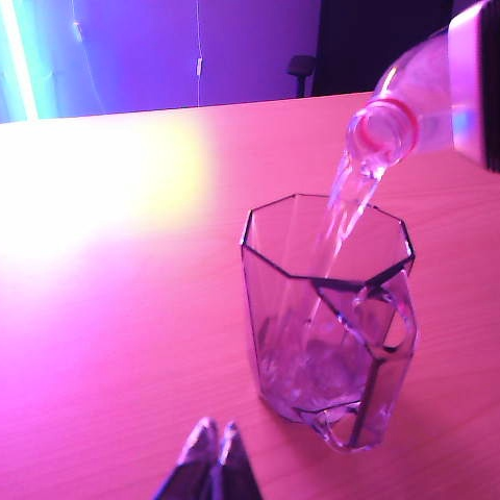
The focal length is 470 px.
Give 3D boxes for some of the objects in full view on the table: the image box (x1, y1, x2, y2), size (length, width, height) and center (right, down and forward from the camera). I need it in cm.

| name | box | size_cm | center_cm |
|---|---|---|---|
| clear glass pitcher | [242, 195, 419, 451] | [9.8, 7.6, 10.3] | [3.3, 4.2, 23.7] |

